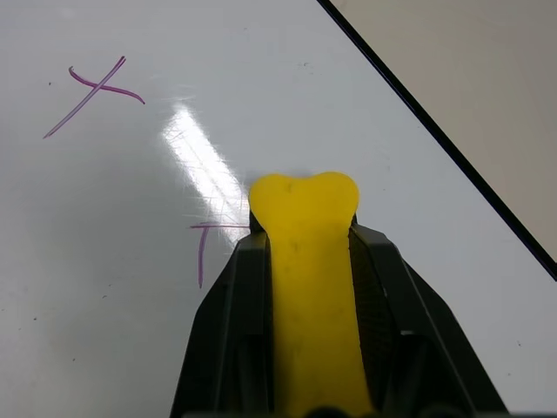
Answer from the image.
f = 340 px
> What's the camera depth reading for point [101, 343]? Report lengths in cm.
I'd say 11.1 centimetres.
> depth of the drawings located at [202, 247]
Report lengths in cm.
Close to 12.2 centimetres.
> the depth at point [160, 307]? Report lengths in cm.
The camera is 11.5 centimetres from point [160, 307].
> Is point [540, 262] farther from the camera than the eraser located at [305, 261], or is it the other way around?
I'd go with point [540, 262].
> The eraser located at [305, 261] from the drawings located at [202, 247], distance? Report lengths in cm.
That's roughly 4.6 centimetres.
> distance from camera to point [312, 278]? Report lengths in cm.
8.9 centimetres, roughly.
